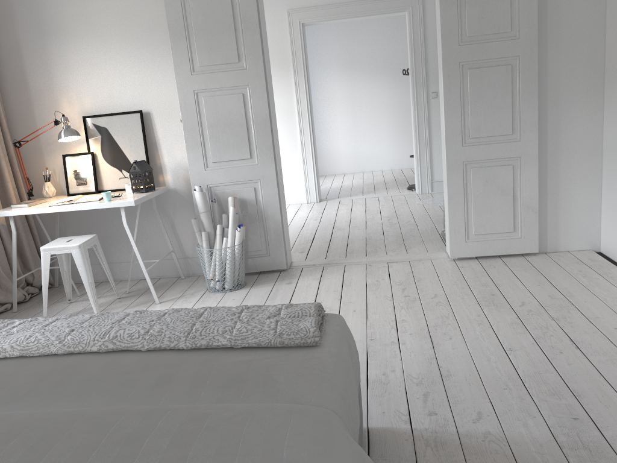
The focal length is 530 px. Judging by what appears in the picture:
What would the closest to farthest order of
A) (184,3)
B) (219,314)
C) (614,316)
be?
1. (219,314)
2. (614,316)
3. (184,3)

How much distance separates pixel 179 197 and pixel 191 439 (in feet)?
11.0

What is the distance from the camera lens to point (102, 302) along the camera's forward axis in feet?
13.3

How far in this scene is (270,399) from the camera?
1.43m

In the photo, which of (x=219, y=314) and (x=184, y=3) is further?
(x=184, y=3)

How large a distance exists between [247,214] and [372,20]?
21.0 ft

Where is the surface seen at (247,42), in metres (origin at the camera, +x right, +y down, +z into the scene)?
(-0.45, -1.39, 3.96)

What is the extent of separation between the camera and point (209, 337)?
1736 mm

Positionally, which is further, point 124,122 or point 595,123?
point 124,122

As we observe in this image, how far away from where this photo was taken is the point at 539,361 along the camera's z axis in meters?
2.55

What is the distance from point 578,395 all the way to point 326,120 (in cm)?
807

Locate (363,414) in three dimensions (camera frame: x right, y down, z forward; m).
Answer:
(0.23, 0.78, 2.26)

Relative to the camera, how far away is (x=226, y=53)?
397 centimetres

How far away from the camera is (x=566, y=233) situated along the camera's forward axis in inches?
162

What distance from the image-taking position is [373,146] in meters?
9.83

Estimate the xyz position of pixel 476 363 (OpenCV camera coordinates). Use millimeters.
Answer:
(813, 647, 2590)

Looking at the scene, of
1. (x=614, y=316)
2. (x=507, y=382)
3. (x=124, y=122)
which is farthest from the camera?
(x=124, y=122)

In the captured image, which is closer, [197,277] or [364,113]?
[197,277]

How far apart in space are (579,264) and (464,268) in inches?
31.1

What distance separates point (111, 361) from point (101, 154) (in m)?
2.96

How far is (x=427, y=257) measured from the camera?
4.34m

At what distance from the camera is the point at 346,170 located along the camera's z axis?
9985mm

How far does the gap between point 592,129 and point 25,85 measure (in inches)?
173
